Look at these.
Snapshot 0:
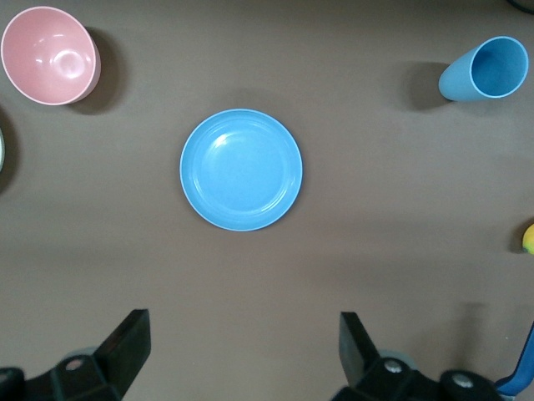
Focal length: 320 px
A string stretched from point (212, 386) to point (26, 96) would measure 609 mm.
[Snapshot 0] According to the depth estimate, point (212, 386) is 610 mm from the camera.
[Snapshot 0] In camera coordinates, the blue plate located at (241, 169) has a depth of 541 mm.
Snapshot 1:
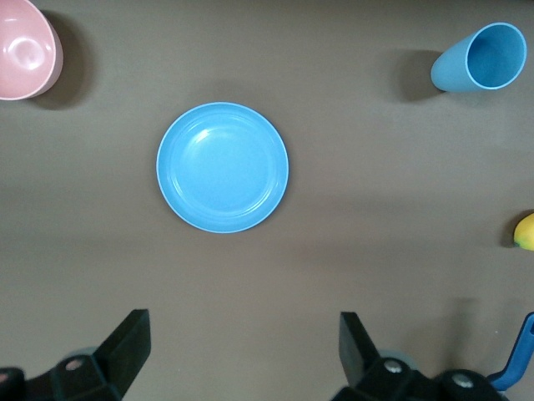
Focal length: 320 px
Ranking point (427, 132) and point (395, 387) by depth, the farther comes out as point (427, 132).
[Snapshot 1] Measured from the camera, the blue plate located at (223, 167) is 505 mm away.
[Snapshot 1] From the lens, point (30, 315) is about 545 mm away.
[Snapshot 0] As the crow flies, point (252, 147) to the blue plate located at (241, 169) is 41 mm.
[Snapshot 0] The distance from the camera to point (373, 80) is 528 mm.
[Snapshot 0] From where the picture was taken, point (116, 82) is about 527 mm away.
